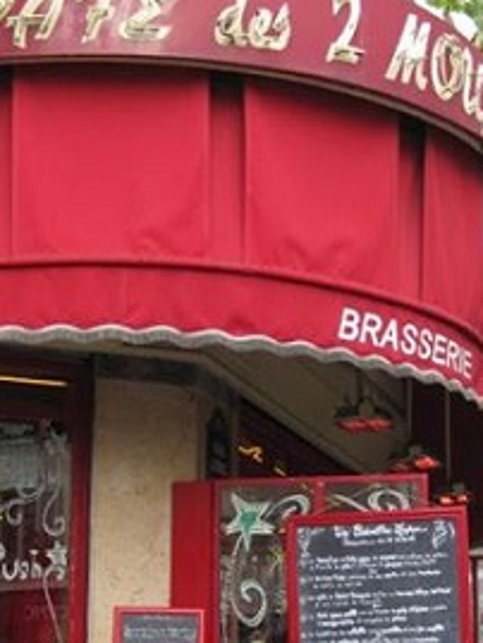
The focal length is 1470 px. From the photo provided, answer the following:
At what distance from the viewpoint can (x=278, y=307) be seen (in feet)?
24.7

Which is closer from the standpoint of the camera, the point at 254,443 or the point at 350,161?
the point at 350,161

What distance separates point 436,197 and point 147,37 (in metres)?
1.93

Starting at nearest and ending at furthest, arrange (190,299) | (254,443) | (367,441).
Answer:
(190,299) < (254,443) < (367,441)

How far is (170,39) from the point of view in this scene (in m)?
7.65

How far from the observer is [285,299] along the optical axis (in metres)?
7.56

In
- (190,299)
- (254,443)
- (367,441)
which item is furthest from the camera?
(367,441)

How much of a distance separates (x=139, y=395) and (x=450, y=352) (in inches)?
73.3

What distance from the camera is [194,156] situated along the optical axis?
7.65m

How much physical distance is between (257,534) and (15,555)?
1436 millimetres

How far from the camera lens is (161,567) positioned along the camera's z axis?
8608 millimetres

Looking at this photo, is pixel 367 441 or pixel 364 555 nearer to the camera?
pixel 364 555

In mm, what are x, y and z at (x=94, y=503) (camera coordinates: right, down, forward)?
(-866, 1069, 8584)

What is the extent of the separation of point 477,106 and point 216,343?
2367 mm

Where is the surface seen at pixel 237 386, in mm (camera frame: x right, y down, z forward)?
(-24, 430, 9720)

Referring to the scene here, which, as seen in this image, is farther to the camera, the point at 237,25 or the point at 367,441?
the point at 367,441

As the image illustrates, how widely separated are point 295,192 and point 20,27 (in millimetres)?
1653

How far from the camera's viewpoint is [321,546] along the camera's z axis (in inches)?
333

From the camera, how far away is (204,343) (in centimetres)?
742

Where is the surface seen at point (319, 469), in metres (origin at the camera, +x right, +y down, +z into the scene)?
(0.67, 1.28, 12.64)

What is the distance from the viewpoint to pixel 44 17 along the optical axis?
7679mm

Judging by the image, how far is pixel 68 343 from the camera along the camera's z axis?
315 inches

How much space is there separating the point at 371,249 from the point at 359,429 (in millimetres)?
3210
